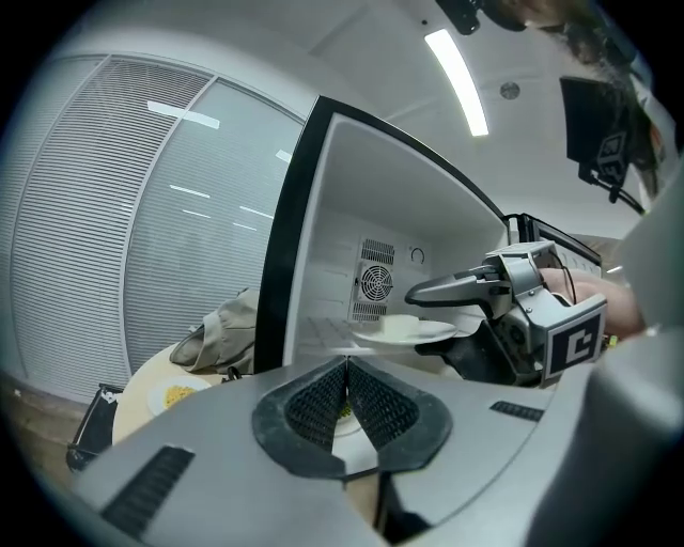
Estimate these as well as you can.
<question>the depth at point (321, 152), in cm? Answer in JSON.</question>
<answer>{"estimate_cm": 11.6}</answer>
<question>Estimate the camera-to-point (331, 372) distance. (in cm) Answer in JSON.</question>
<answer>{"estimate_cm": 8.7}</answer>
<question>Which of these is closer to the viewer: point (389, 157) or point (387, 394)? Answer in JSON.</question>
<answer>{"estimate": "point (387, 394)"}</answer>
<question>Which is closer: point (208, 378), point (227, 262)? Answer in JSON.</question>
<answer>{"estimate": "point (208, 378)"}</answer>
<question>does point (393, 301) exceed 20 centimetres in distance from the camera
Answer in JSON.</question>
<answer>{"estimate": true}</answer>
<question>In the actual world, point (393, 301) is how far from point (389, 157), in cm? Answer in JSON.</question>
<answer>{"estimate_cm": 31.1}</answer>
